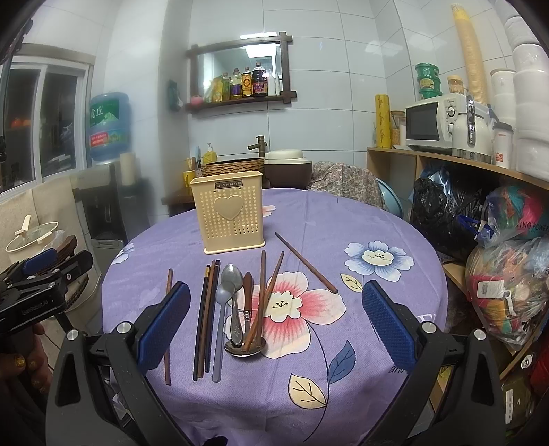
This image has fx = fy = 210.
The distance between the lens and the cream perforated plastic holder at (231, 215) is 416 millimetres.
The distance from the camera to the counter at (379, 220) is 539 millimetres.
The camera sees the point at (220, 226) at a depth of 421 millimetres.
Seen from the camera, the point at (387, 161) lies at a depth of 1355 millimetres.
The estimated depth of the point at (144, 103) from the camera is 931 millimetres.
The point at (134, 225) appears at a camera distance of 1027 millimetres.
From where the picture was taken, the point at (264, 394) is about 155 millimetres away.
